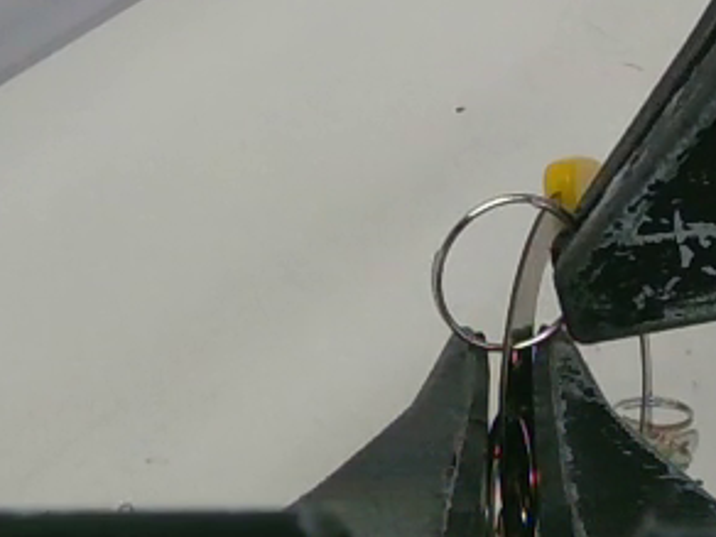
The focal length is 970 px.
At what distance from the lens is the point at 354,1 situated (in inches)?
23.79

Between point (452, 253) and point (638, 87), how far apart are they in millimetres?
145

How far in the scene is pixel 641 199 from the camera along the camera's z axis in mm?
121

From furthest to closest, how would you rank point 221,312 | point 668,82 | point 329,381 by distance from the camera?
point 221,312 > point 329,381 > point 668,82

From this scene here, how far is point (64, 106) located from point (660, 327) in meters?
0.534

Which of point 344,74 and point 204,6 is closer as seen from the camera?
point 344,74

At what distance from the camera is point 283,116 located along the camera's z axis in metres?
0.560

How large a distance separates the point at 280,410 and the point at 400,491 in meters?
0.370

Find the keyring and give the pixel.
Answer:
(496, 270)

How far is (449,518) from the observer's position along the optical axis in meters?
0.078

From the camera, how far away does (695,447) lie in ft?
1.249

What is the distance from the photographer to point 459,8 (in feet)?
1.902

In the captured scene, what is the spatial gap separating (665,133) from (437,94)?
0.432 meters

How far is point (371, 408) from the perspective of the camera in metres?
0.440

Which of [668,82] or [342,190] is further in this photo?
[342,190]

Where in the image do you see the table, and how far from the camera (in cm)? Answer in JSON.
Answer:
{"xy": [180, 273], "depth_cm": 51.1}

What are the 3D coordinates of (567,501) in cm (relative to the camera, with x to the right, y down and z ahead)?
(1.8, 2.0, 8.1)

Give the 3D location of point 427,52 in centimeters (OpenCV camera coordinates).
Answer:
(4.1, -12.7, 56.3)

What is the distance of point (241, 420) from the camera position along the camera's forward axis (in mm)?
453
